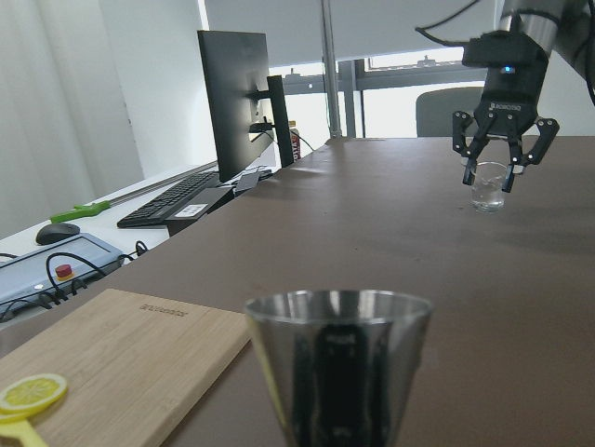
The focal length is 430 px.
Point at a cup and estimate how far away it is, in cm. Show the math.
Location: (337, 351)
Edge pixels: (262, 368), (415, 368)
Size in pixels = 415 - 262 = 153 px
Real size ≈ 5.5 cm
Distance from the camera = focal length · real size / size in pixels = 430 · 5.5 / 153 = 15.5 cm
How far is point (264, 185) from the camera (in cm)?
102.7
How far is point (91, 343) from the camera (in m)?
0.478
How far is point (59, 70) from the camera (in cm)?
233.4
